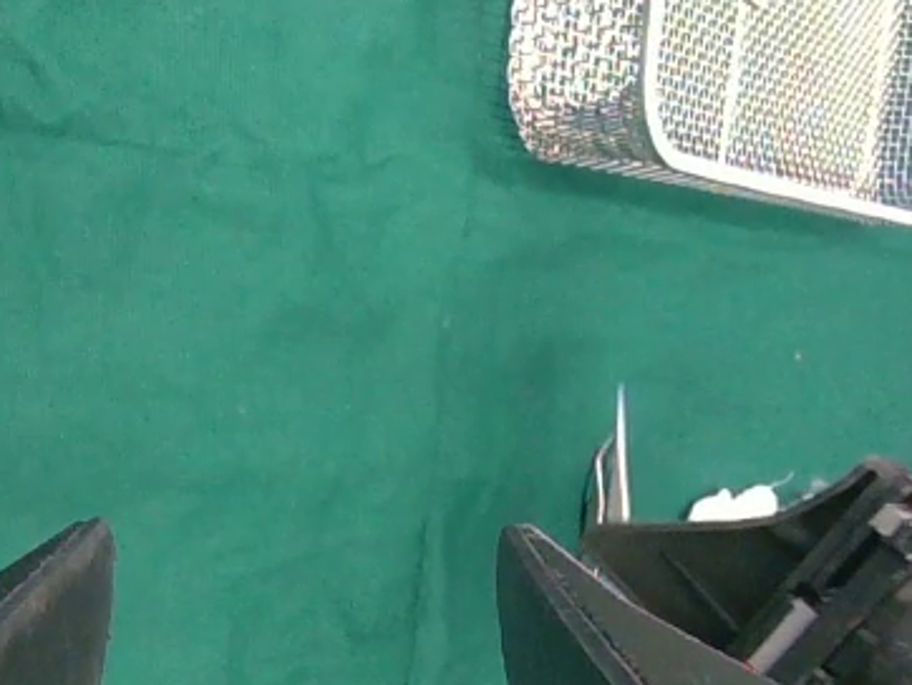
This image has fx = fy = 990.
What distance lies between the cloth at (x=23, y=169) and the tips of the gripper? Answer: 15.9 centimetres
